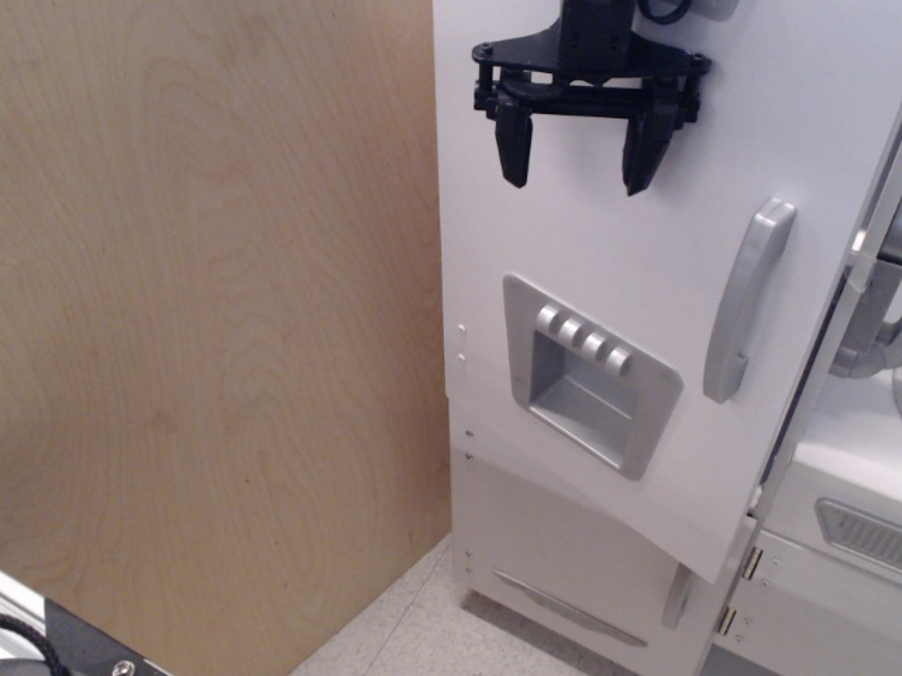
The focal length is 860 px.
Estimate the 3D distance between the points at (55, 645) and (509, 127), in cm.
27.4
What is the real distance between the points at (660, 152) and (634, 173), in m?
0.016
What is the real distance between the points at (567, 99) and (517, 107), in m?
0.024
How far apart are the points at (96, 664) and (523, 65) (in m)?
0.282
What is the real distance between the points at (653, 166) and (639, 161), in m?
0.008
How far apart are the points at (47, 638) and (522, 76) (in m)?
0.289
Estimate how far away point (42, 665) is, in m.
0.257
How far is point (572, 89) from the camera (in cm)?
39.2
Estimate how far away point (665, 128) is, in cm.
38.3
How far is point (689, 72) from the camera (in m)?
0.370
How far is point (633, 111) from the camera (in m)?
0.389
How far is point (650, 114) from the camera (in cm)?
37.9
